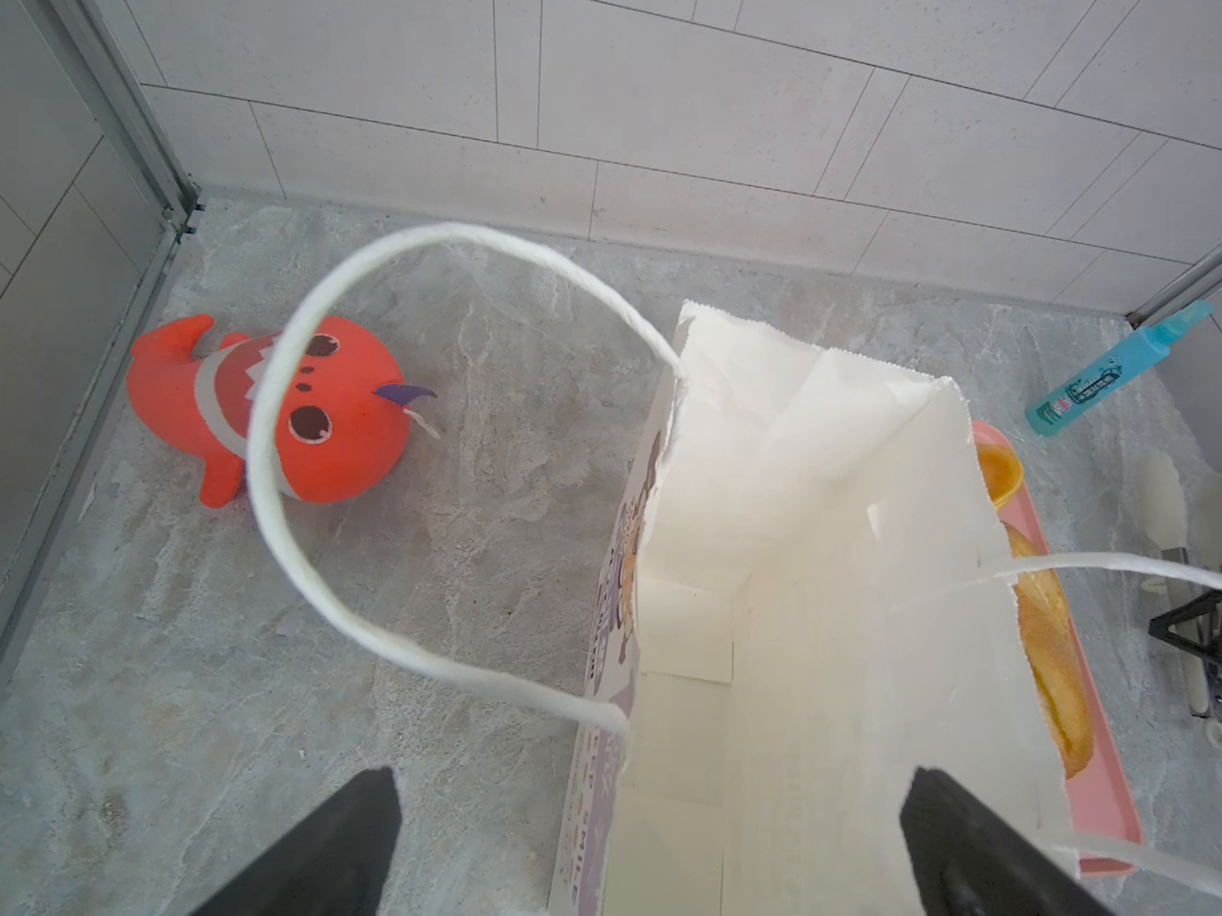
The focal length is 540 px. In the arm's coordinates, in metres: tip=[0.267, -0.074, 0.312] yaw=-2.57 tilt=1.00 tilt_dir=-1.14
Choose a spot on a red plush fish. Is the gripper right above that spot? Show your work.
Red plush fish: at (323, 415)
Spot straight below the gripper: (545, 809)
Gap right in the picture: about -0.166 m
Gap up in the picture: about 0.206 m
Picture right, in the arm's axes = (cos(yaw), sin(yaw)) = (cos(-2.57), sin(-2.57)) = (-0.841, -0.541)
Picture up, in the arm's axes = (-sin(yaw), cos(yaw)) = (0.541, -0.841)
Move = gap right * picture right + gap up * picture up = -0.166 * (-0.841, -0.541) + 0.206 * (0.541, -0.841) = (0.251, -0.083) m
Goal = tip + move = (0.267, -0.074) + (0.251, -0.083) = (0.518, -0.157) m
Length of the move = sqrt(0.251^2 + (-0.083)^2) = 0.264 m
Lined up (within 0.02 m)? 0.264 >= 0.02, so no
